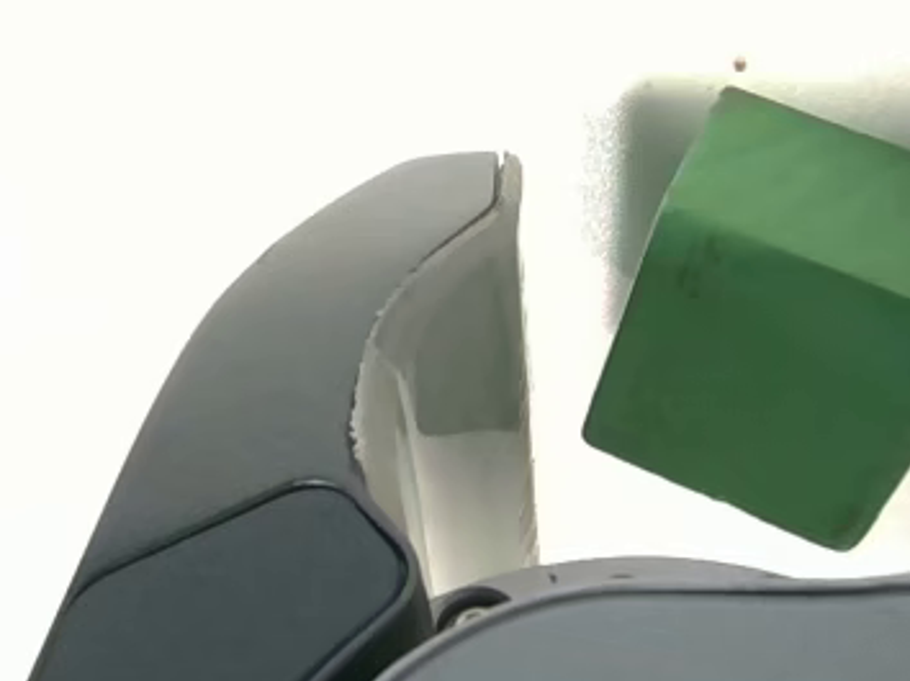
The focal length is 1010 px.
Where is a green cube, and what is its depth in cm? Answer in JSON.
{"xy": [808, 322], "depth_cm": 11.4}
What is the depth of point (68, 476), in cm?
26.2
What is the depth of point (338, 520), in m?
0.070
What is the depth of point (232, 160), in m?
0.186
